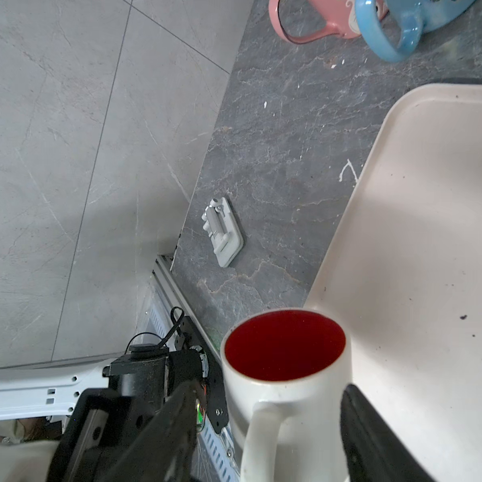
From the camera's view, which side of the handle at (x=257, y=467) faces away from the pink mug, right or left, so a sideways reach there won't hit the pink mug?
left
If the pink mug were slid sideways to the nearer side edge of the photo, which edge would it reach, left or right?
right
